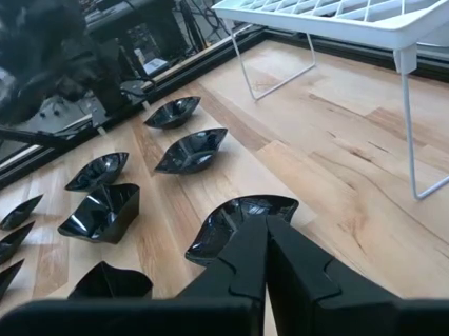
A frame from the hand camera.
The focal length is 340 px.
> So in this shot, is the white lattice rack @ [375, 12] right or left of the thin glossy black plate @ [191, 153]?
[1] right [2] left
[1] right
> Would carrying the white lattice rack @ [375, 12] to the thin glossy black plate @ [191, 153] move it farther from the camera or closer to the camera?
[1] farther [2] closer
[1] farther
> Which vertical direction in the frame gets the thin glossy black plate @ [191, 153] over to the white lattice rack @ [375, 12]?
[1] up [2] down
[1] up
